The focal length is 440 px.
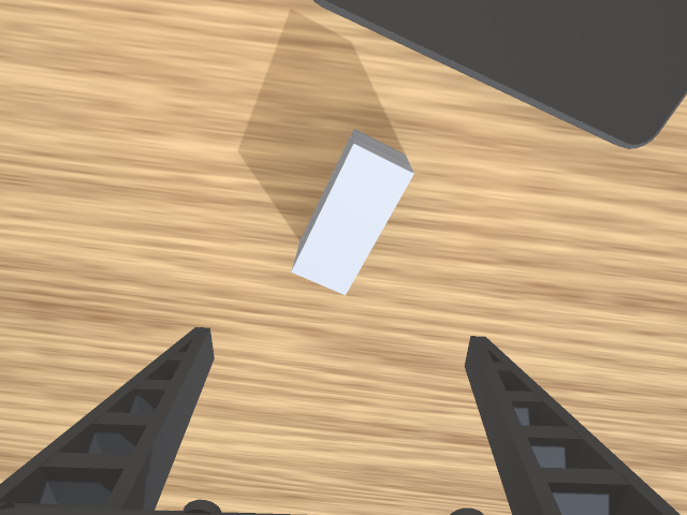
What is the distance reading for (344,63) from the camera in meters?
0.164

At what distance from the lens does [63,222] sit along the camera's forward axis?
195 mm

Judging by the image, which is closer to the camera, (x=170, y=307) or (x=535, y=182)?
(x=535, y=182)

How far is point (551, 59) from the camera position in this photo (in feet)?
0.505

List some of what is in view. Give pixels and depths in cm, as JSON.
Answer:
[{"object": "block", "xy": [352, 211], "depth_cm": 15.8}]

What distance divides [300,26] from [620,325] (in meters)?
0.198

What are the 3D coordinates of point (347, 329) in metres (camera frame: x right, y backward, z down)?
(0.002, -0.216, 0.036)

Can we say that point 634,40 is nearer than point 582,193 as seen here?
Yes

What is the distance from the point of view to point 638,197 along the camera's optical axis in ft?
0.602

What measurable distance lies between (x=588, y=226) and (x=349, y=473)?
19.1cm

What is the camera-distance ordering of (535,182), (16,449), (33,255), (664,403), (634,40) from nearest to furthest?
1. (634,40)
2. (535,182)
3. (33,255)
4. (664,403)
5. (16,449)

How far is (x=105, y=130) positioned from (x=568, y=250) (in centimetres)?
20.3

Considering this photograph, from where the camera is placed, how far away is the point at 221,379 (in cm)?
23.2

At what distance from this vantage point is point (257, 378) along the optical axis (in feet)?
0.759

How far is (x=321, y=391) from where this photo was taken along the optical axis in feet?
0.768

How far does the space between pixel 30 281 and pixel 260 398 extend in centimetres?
12.6

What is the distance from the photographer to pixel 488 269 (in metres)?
0.200

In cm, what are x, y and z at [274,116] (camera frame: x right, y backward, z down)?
(-2.7, -17.3, -5.6)
